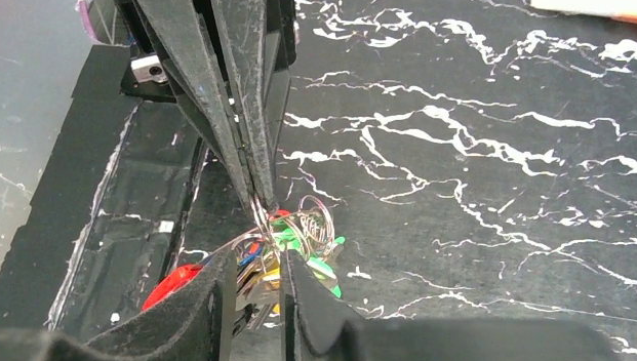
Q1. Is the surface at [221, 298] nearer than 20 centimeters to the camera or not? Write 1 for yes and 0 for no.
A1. 1

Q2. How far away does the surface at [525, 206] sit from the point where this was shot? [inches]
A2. 13.8

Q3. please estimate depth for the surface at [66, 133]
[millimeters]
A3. 360

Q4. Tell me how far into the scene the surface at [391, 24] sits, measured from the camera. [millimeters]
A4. 438

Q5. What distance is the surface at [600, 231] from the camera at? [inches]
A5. 13.6

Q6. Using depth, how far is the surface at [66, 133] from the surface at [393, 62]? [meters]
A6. 0.293

